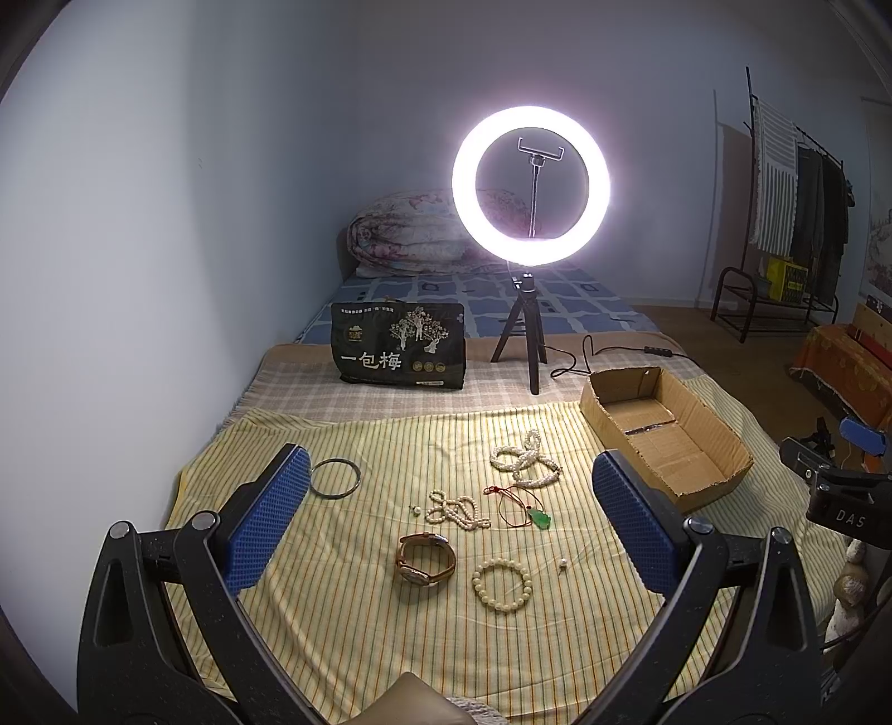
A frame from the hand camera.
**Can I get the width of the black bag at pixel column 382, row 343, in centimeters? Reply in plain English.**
The width across the black bag at pixel column 382, row 343 works out to 14.2 centimeters.

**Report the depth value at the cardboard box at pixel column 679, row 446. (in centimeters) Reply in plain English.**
In camera coordinates, the cardboard box at pixel column 679, row 446 has a depth of 42.0 centimeters.

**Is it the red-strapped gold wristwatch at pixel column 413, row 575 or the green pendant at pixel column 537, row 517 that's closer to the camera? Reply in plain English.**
In the depth comparison of the red-strapped gold wristwatch at pixel column 413, row 575 and the green pendant at pixel column 537, row 517, the closer one is the red-strapped gold wristwatch.

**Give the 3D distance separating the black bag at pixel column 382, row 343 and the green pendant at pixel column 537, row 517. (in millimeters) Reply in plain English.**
Between the black bag at pixel column 382, row 343 and the green pendant at pixel column 537, row 517, the distance is 374 millimeters.

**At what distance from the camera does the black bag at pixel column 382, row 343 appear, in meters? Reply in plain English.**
From the lens, the black bag at pixel column 382, row 343 is about 0.582 meters away.

